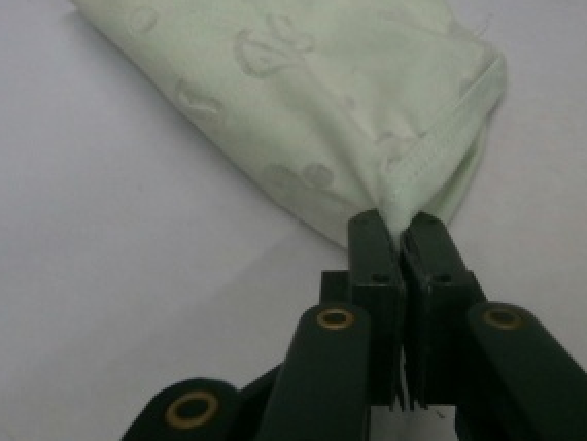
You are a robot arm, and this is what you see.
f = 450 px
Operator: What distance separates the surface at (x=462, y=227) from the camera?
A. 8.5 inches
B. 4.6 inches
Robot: B.
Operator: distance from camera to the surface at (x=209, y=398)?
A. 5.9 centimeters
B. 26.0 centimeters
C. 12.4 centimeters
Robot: A.
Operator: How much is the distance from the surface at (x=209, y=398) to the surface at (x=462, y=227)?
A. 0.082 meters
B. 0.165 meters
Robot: A.
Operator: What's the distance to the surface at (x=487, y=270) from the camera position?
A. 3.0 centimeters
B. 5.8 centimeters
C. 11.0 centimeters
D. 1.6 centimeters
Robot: C.
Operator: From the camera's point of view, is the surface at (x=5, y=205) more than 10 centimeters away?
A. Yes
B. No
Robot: A.
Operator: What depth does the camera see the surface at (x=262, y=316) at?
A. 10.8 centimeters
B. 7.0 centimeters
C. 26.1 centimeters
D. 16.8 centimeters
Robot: A.
